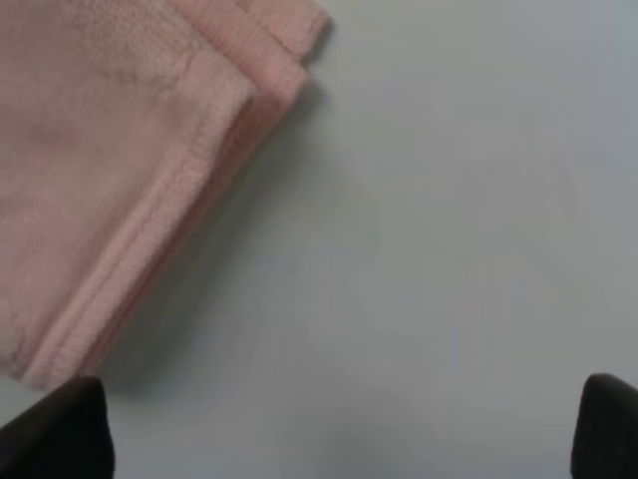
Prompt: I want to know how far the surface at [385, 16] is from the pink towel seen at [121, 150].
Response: 8.3 centimeters

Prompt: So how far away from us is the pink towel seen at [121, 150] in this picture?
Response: 15.6 centimeters

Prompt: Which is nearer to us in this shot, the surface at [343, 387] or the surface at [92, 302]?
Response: the surface at [92, 302]

